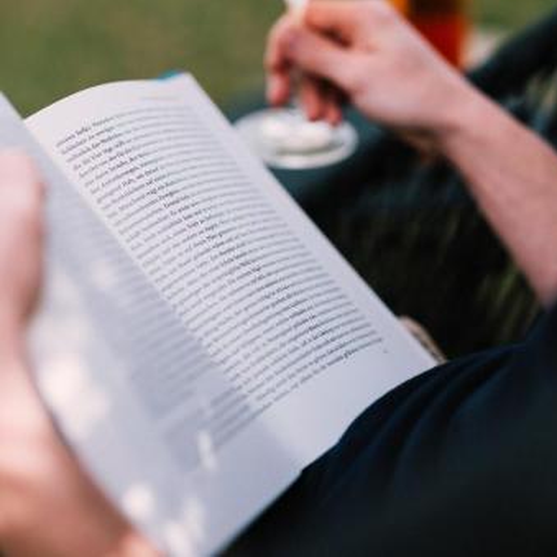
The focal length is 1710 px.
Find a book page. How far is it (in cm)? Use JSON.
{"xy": [232, 273], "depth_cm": 82.1}
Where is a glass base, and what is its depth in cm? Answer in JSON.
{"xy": [294, 138], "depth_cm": 112.4}
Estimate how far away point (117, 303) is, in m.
0.760
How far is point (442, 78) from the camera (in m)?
1.025
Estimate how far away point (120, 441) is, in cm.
73.3
